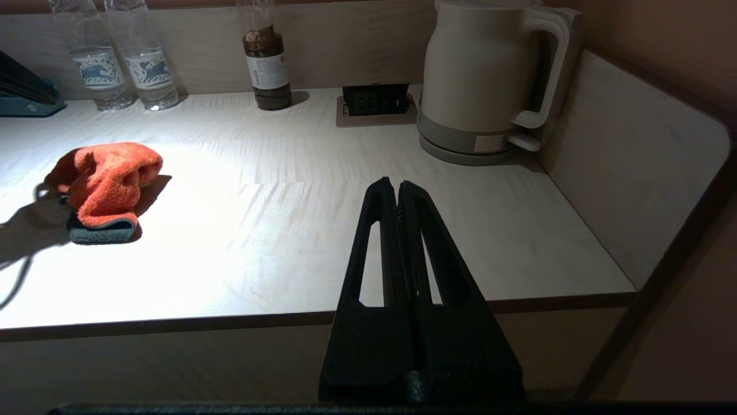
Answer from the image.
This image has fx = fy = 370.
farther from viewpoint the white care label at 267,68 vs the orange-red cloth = The white care label.
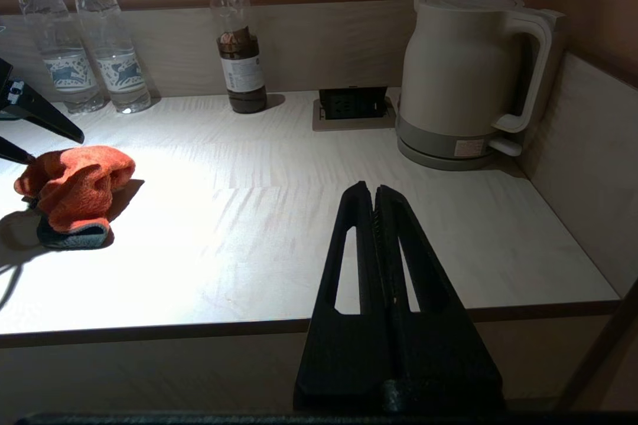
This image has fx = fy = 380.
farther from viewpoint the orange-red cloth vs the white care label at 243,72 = The white care label.
